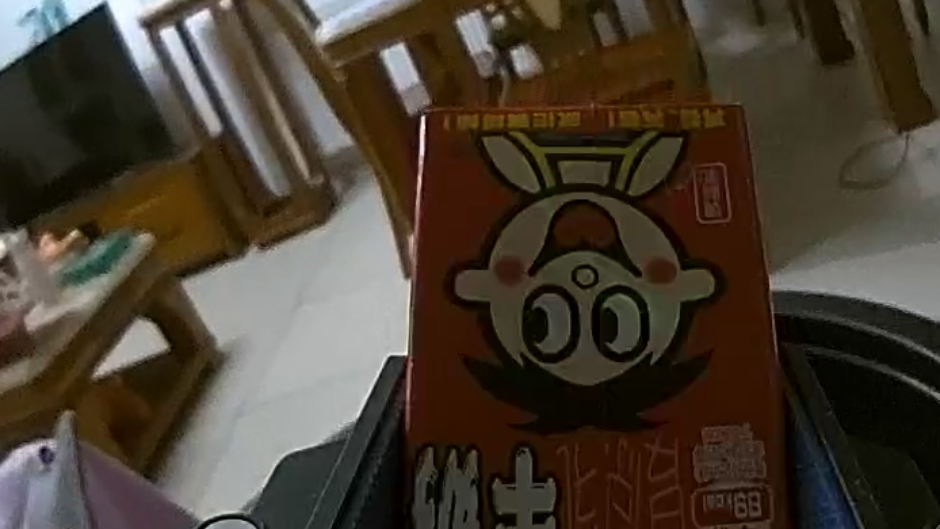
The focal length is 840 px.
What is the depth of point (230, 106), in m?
3.426
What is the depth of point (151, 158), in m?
3.307
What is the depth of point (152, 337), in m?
2.418
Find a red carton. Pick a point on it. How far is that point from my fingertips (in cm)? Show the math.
Where the fingertips would meet: at (593, 415), depth ≈ 12.9 cm
Red carton: at (595, 425), depth ≈ 9.6 cm
Forward = object depth - fingertip depth = 9.6 - 12.9 = -3.3 cm
Right of the fingertips ≈ 0.0 cm
Down from the fingertips ≈ -0.8 cm
Straight-line distance = √(forward² + right² + down²) = √((-3.3)² + 0.0² + (-0.8)²) = 3.4 cm
